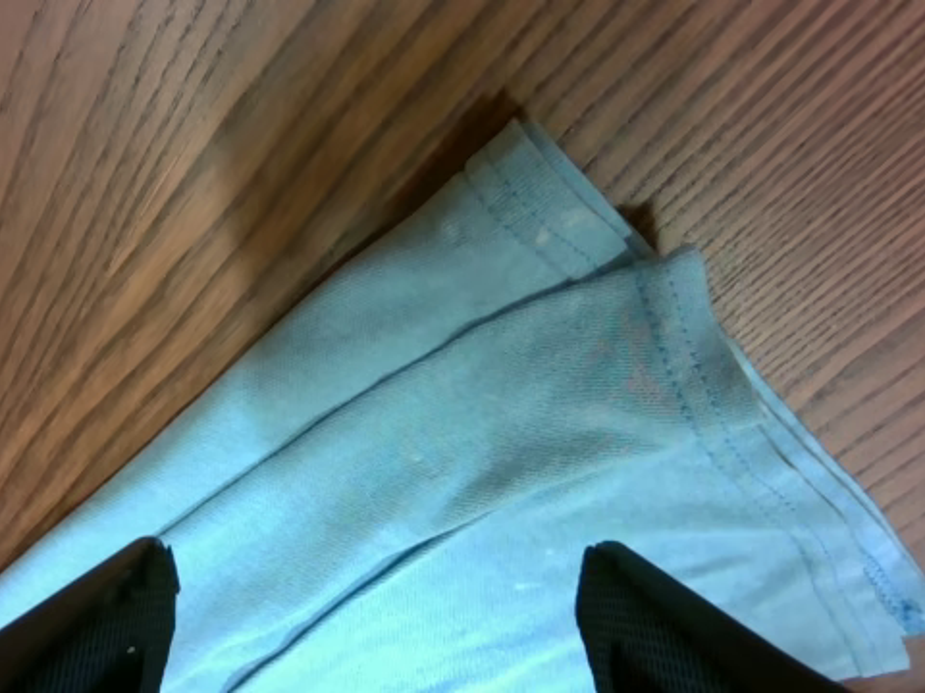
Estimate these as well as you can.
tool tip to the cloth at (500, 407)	8.9 cm
